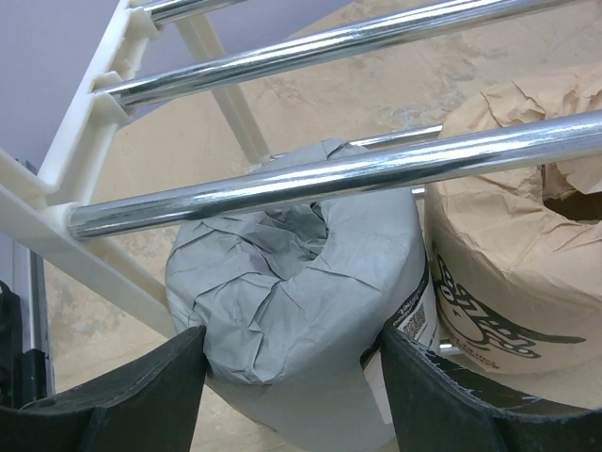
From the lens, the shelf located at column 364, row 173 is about 9.8 cm away.
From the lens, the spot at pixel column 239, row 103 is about 29.4 cm away.
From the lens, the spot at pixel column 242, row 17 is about 47.8 cm away.
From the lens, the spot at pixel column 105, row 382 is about 8.5 cm away.
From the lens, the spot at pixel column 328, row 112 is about 39.9 cm away.
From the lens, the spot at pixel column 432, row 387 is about 9.3 cm away.
